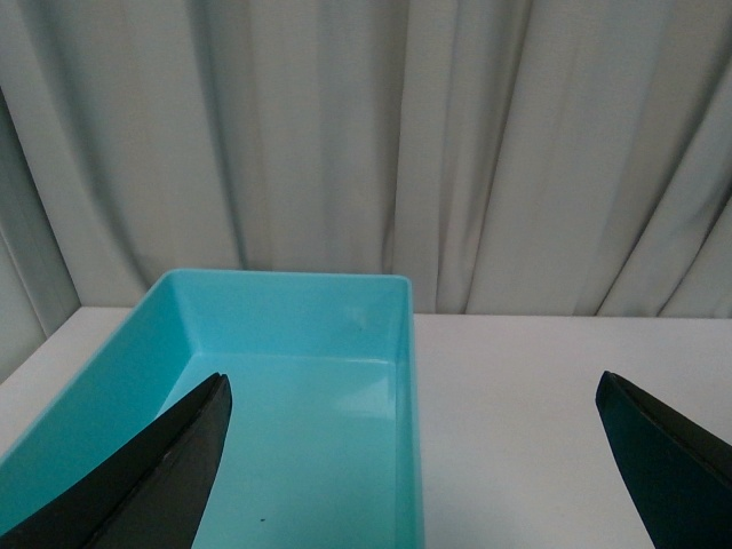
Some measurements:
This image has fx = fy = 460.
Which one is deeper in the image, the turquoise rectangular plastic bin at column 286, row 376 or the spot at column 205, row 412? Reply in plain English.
That would be the turquoise rectangular plastic bin at column 286, row 376.
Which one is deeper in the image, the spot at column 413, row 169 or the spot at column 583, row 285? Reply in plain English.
That would be the spot at column 583, row 285.
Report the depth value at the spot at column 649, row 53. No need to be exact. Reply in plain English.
It's about 39 cm away.
